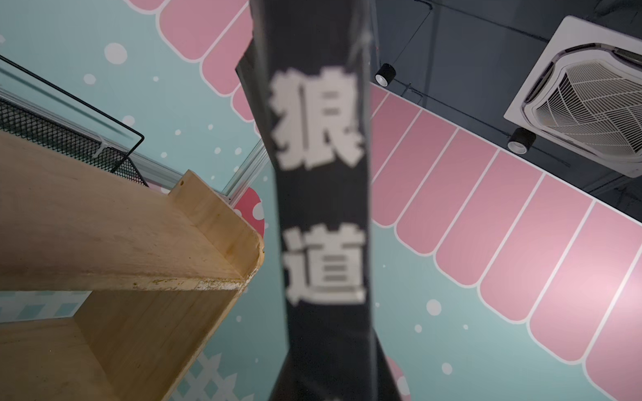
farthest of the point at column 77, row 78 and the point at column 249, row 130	the point at column 249, row 130
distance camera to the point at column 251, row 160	80.2cm
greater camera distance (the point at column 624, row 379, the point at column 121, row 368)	the point at column 624, row 379
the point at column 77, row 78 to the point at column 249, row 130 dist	36.8cm
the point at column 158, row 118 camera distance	55.3cm
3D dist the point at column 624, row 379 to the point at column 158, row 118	98.5cm
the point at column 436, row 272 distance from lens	61.0cm
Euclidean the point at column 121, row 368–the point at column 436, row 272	57.3cm
